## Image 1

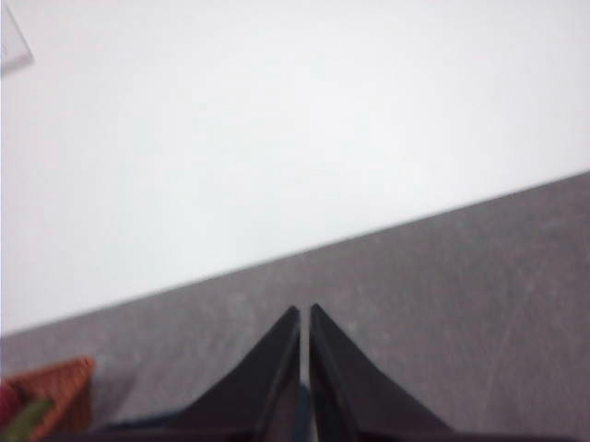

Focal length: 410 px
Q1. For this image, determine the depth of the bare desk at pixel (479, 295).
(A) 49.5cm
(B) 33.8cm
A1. A

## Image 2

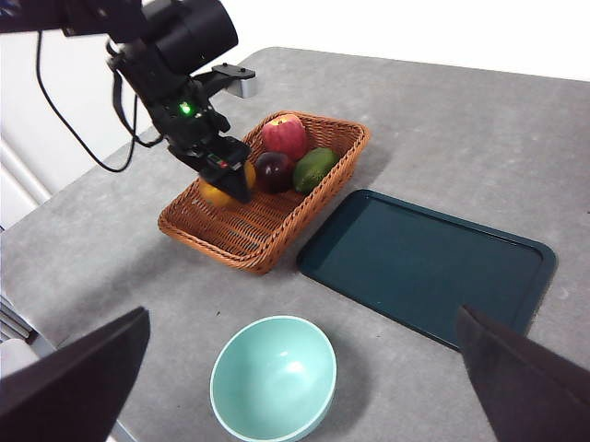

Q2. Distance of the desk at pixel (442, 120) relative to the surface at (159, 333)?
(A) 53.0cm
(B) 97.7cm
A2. A

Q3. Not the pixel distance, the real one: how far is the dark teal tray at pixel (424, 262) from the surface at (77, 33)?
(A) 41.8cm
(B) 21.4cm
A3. A

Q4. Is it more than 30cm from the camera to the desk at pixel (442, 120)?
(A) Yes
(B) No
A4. A

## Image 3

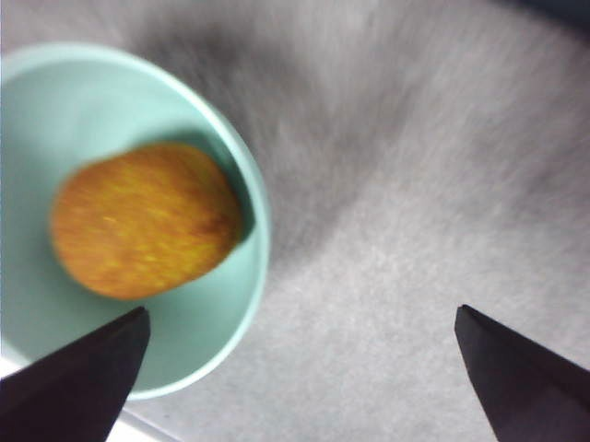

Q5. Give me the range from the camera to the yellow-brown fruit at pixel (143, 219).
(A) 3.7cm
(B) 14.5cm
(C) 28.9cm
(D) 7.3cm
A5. B

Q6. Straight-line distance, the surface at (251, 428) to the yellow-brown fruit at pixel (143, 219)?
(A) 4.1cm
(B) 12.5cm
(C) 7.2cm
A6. B

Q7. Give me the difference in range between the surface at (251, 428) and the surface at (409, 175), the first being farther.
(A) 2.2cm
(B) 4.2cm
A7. B

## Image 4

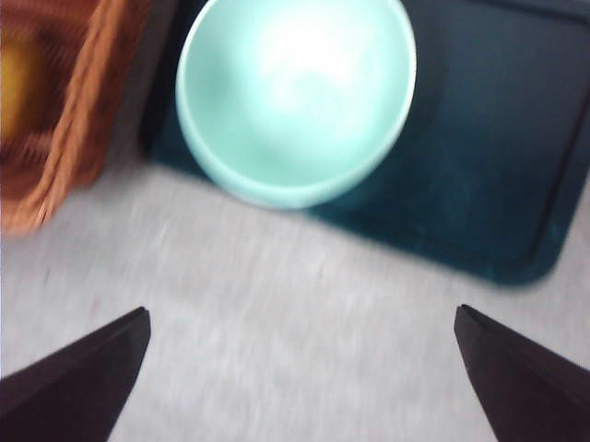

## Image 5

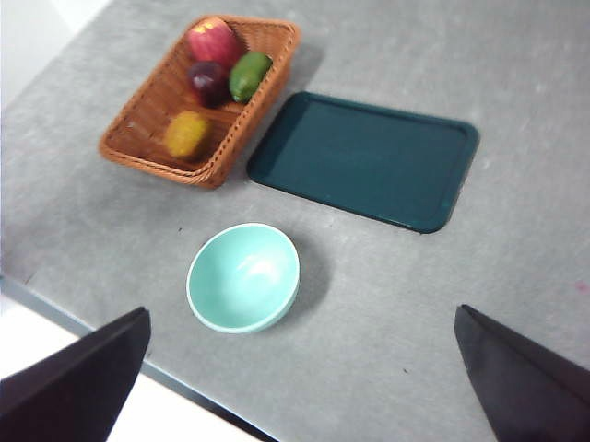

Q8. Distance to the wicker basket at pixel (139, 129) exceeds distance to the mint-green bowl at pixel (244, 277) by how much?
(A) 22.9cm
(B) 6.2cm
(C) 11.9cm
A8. C

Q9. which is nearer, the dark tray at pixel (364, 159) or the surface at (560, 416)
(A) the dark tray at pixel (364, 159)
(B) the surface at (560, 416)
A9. B

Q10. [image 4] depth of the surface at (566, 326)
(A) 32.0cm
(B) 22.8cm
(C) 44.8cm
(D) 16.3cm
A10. B

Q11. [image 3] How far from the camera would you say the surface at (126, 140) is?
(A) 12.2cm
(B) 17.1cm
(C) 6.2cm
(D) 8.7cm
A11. B

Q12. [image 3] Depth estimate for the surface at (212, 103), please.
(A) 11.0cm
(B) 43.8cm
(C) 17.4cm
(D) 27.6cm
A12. C

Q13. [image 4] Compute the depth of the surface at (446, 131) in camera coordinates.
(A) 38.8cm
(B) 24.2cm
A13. B

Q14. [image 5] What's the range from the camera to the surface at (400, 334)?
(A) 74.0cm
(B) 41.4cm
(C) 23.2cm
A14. B

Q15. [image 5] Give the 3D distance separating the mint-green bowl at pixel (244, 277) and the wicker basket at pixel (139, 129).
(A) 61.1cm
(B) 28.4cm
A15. B

